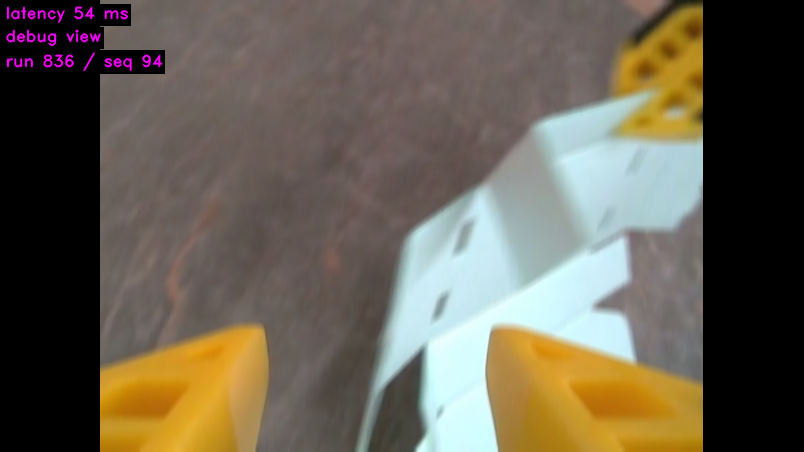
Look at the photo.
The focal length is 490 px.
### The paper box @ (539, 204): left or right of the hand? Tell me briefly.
The paper box @ (539, 204)? right.

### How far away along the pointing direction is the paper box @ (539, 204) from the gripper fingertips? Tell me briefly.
Close to 0.079 m.

